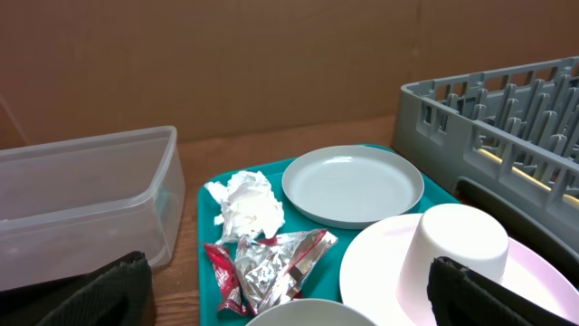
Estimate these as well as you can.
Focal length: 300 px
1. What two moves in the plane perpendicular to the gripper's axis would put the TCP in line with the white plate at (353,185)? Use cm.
right 8.9 cm, down 13.9 cm
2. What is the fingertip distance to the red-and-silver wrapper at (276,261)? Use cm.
18.9 cm
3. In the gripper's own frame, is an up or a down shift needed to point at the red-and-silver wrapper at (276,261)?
down
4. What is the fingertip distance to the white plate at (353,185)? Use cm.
33.6 cm
